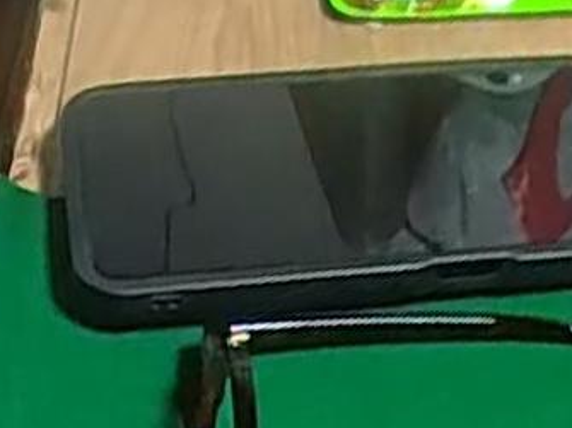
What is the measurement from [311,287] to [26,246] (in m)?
0.08

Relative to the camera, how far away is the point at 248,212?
438mm

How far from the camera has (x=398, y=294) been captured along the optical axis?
0.33 m

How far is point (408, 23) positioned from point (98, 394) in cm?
17.7

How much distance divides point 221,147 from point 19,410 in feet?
0.43

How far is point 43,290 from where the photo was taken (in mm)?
329

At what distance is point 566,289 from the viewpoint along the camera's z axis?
1.127 ft

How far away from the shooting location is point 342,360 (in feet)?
1.08

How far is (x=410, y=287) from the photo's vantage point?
330 mm

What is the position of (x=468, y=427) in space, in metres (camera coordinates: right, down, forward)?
(0.046, 0.053, 0.321)

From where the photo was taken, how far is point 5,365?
31.3 centimetres

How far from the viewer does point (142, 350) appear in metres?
0.32

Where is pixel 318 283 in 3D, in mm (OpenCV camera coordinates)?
(8, 18, 321)

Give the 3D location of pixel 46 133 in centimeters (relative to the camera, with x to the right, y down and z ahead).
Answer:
(-7.1, -2.4, 37.3)

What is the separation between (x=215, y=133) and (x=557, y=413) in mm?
141

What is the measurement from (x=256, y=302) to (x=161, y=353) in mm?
28

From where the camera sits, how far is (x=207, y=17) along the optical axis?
41.6 centimetres
